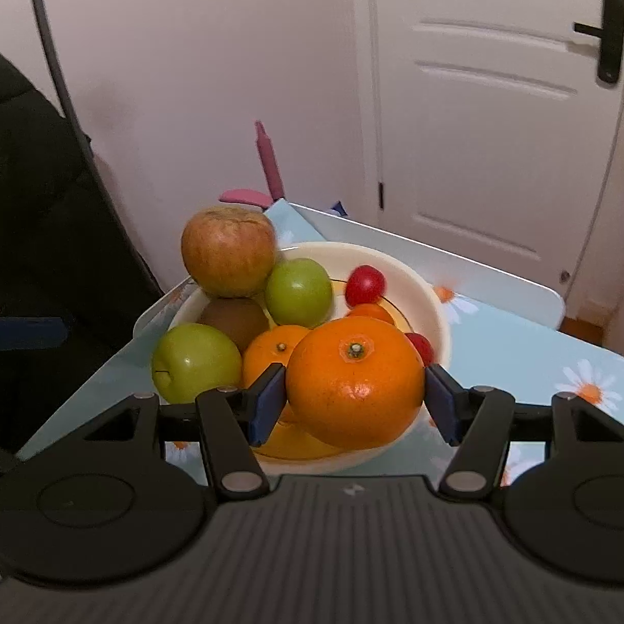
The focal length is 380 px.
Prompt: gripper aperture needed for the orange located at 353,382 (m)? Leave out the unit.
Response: 0.047

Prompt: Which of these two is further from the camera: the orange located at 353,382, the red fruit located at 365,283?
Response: red fruit

